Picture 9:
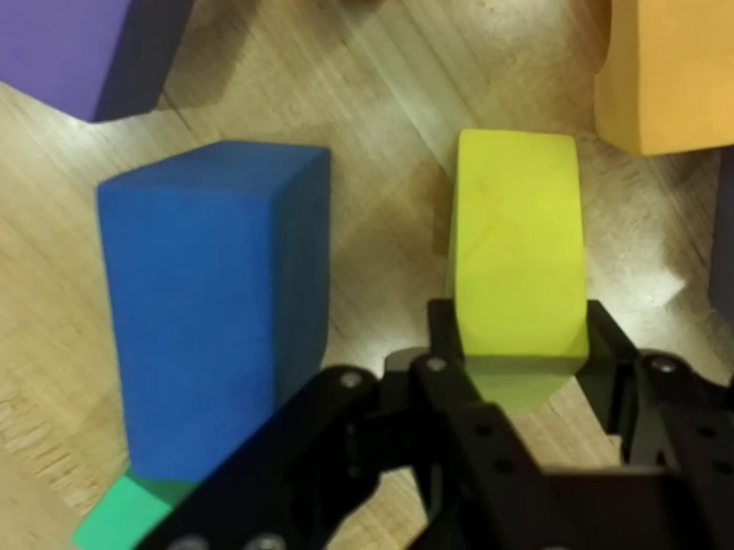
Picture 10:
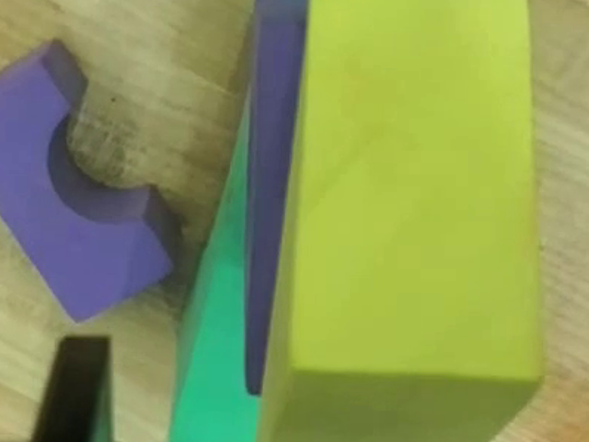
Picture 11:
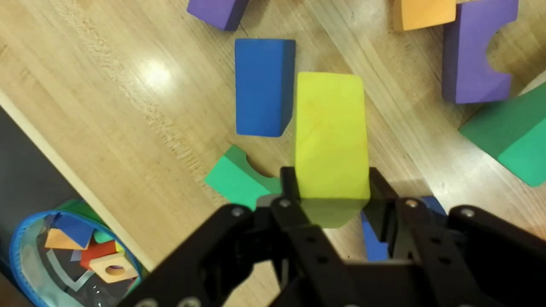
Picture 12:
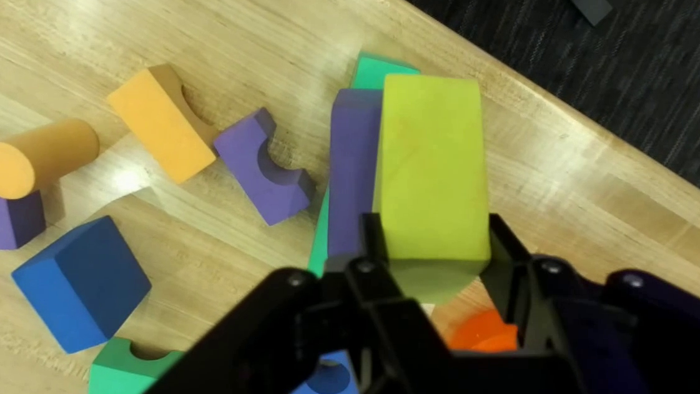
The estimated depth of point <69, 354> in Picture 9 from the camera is 22.9cm.
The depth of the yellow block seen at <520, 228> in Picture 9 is 16.0cm.
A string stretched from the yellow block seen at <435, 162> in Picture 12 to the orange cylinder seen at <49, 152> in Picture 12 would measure 27.6cm.
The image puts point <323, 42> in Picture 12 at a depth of 33.1cm.
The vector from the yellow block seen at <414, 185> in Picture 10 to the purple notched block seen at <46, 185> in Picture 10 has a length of 17.4cm.
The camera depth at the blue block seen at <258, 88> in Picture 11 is 23.9cm.
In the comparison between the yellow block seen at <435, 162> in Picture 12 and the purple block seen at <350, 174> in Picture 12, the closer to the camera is the yellow block.
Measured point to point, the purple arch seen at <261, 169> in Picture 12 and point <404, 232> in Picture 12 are 19.5cm apart.
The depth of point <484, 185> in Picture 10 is 17.0cm.
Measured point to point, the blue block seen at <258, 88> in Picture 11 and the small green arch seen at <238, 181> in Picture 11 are 11.1cm apart.
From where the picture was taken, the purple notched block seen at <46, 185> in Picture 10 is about 31.7cm away.
